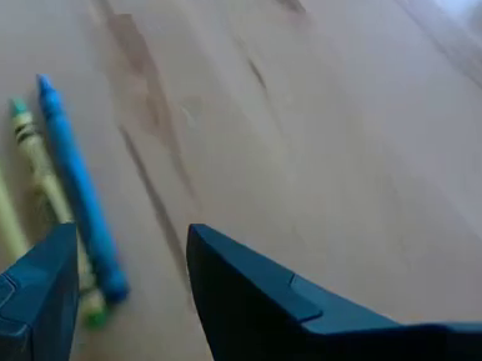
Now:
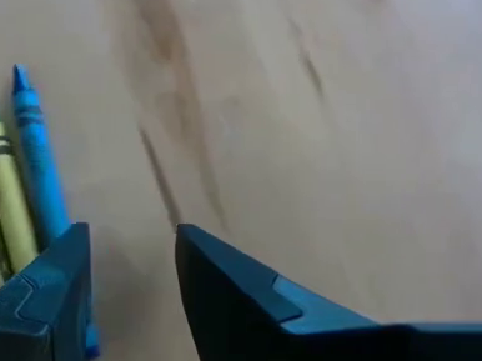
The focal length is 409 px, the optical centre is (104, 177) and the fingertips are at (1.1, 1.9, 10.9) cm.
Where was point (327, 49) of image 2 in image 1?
[267, 56]
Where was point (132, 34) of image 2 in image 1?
[111, 56]
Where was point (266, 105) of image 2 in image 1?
[222, 101]
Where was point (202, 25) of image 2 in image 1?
[166, 44]
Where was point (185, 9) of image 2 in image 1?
[151, 34]
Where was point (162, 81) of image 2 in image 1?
[136, 88]
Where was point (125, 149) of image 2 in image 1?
[109, 142]
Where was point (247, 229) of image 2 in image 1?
[217, 205]
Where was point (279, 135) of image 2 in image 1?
[234, 125]
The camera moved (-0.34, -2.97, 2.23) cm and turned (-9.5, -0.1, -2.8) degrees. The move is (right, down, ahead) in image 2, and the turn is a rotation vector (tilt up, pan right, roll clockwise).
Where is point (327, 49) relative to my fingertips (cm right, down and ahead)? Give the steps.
Same point in image 1: (267, 56)
Lens distortion: small
With the camera's turn undone = (267, 56) rotated by (9.5, 0.1, 2.8) degrees = (286, -13)
Shift in y = -13 - 49 = -62 px
Pixels from centre = -13 - 177 = -190 px
Depth = (focal length × move down - pixels from centre × move ahead) / shift = (409 × (-2.97) - (-190) × 2.23) / (-62) = (-1214.73 - (-423.7)) / (-62) = -791.03 / (-62) = 12.8 cm
Right of the camera = (x - centre x) × depth / focal length = (327 - 104) × 12.8 / 409 = 7.0 cm
Down from the camera = (y - centre y) × depth / focal length = (49 - 177) × 12.8 / 409 = -4.0 cm
From the fingertips = (right, down, depth) - fingertips = (7.0, -4.0, 12.8) - (1.1, 1.9, 10.9) = (5.9, -5.9, 1.9) cm
Would closing now pinch that exact spot? no
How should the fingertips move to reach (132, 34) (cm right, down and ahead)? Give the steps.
Same point in image 1: (111, 56)
Lens distortion: small
With the camera's turn undone = (111, 56) rotated by (9.5, 0.1, 2.8) degrees = (120, -22)
Shift in y = -22 - 34 = -56 px
Pixels from centre = -22 - 177 = -199 px
Depth = (focal length × move down - pixels from centre × move ahead) / shift = (409 × (-2.97) - (-199) × 2.23) / (-56) = (-1214.73 - (-443.77)) / (-56) = -770.96 / (-56) = 13.8 cm
Right of the camera = (x - centre x) × depth / focal length = (132 - 104) × 13.8 / 409 = 0.9 cm
Down from the camera = (y - centre y) × depth / focal length = (34 - 177) × 13.8 / 409 = -4.8 cm
From the fingertips = (right, down, depth) - fingertips = (0.9, -4.8, 13.8) - (1.1, 1.9, 10.9) = (-0.2, -6.7, 2.9) cm
Would closing now pinch that exact spot? no
